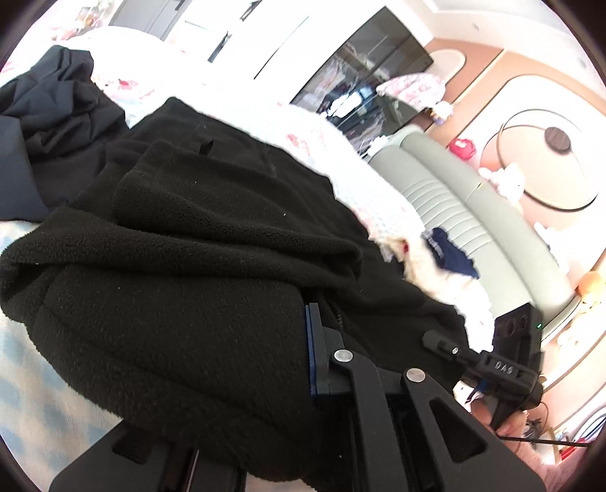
The actual distance between pixel 352,106 and pixel 136,249 is close to 247.1 centimetres.
The photo places pixel 260,393 at a depth of 7.0 centimetres.
In terms of distance to the camera, between pixel 136,249 and pixel 303,124 the larger belongs to pixel 303,124.
When pixel 267,418 and pixel 352,106 are compared by camera distance, the farther is pixel 352,106.
For pixel 274,347 versus pixel 130,330, closer to the camera is pixel 130,330.
